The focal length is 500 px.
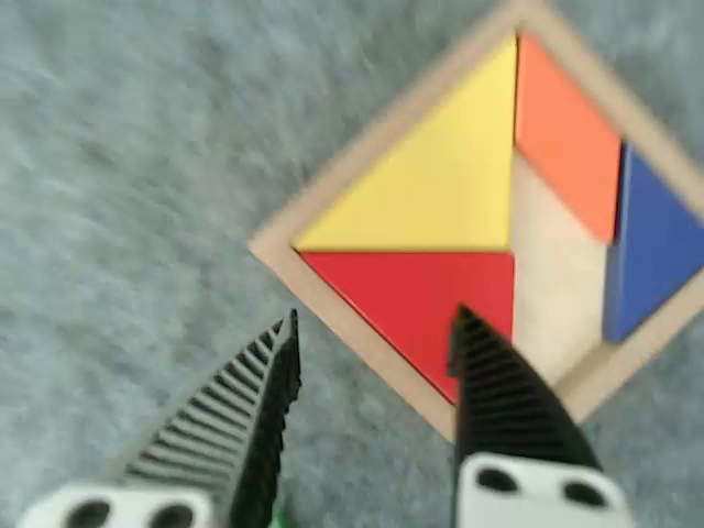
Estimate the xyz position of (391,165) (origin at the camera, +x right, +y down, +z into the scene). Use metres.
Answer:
(0.012, -0.031, 0.153)

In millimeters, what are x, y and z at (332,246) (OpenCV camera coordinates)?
(-6, -6, 156)

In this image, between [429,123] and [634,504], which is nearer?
[429,123]

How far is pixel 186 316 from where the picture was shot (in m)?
0.166

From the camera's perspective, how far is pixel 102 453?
0.172 meters

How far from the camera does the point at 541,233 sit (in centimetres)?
16.0

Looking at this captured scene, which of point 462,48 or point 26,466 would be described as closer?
point 462,48

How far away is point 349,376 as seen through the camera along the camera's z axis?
0.546ft

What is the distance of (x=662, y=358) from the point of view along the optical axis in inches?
6.50

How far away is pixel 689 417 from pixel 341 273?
12.7cm

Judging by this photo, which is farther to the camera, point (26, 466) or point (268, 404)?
point (26, 466)

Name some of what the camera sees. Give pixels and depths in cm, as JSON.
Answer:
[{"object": "tray", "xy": [272, 243], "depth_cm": 15.7}]

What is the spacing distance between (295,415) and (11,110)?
138 millimetres

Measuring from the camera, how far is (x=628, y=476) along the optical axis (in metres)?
0.170

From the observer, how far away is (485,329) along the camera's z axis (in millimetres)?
115

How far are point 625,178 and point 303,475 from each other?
0.143 metres

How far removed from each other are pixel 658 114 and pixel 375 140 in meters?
0.091

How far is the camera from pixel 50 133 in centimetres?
16.4
